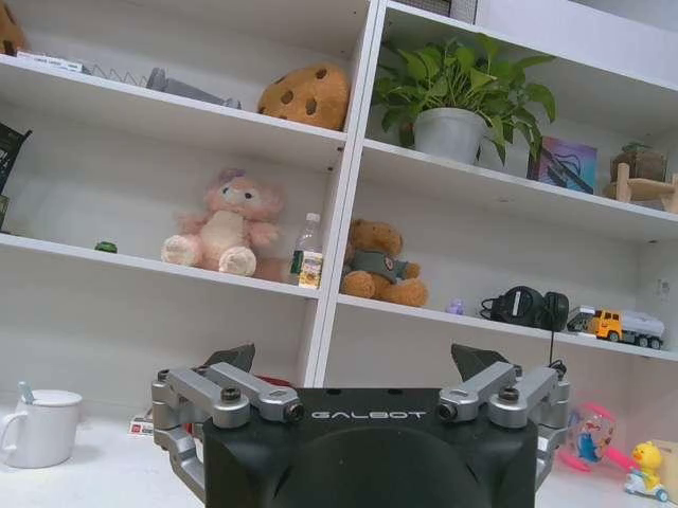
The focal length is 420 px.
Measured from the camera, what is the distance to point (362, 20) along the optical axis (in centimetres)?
100.9

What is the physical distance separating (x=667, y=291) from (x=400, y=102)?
36.57 inches

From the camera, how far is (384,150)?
91.3 cm

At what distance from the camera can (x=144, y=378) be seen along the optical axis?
1.00 metres

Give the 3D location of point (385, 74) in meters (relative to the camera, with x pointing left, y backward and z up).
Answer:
(-0.128, -1.039, 0.460)

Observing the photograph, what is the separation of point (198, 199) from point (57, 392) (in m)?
0.54

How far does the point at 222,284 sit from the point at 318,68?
0.59 metres

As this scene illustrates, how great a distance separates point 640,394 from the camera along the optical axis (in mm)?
1191

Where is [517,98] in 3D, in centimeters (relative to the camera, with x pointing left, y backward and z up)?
(-45.2, -101.5, 39.0)

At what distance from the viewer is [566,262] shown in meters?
1.24

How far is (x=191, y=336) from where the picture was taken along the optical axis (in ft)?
3.39

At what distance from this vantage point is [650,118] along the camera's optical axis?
1.20 meters

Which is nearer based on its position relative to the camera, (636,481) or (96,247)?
(96,247)

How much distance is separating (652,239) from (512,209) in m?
0.46

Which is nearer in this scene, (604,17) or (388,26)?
(388,26)

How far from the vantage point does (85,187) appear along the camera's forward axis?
3.358ft

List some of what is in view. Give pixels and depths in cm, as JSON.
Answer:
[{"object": "white mug", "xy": [39, 427], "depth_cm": 62.0}]

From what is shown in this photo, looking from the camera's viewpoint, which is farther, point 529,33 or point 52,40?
point 529,33
